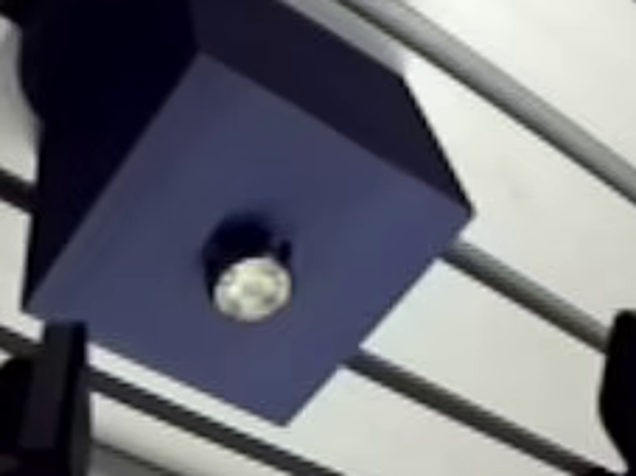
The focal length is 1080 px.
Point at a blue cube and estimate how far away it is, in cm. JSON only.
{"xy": [186, 133], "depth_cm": 22.0}
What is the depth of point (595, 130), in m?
0.303
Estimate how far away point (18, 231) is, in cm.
31.4
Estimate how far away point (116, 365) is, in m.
0.345
